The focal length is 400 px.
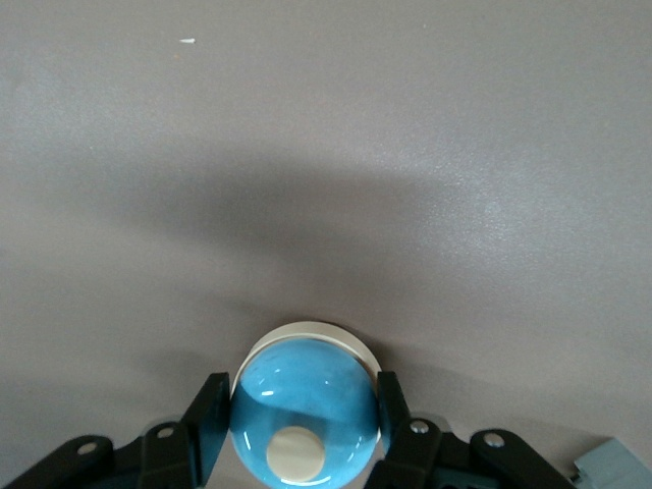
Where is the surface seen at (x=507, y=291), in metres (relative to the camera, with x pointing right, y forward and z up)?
(0.074, 0.162, -0.019)

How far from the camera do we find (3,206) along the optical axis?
7.12 inches

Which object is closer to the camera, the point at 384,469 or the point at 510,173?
the point at 384,469

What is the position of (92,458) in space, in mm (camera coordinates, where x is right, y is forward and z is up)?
(-61, 100, -55)

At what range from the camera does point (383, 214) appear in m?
0.164

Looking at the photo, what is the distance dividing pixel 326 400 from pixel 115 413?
115mm

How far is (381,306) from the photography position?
0.550 ft

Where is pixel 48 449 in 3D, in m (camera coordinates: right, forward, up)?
(-0.138, 0.192, -0.100)

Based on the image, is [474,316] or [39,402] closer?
[474,316]

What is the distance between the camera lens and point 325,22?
0.158m

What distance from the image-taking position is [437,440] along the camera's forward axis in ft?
0.352

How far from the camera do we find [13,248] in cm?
18.3

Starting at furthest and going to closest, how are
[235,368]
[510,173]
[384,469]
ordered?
[235,368] > [510,173] > [384,469]

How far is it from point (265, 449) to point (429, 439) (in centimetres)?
6.0

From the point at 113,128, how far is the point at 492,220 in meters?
0.167

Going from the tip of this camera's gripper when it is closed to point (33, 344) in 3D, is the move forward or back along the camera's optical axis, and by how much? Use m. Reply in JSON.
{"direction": "forward", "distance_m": 0.023}

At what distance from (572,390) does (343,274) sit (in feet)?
0.350

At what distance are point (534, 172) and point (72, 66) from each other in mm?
200

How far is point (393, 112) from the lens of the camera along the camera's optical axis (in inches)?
6.26

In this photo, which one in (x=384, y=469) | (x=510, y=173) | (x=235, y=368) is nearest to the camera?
(x=384, y=469)

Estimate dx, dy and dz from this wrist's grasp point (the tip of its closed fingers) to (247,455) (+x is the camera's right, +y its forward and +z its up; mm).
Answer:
(-18, -23, -16)

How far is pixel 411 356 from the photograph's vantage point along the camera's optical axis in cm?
16.9

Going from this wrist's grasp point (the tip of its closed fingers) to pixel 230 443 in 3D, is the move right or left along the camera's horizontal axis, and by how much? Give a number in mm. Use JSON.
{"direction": "left", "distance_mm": 34}

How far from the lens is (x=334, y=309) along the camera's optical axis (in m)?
0.170

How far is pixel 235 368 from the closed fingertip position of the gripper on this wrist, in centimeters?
3.4

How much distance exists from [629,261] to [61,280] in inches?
9.67
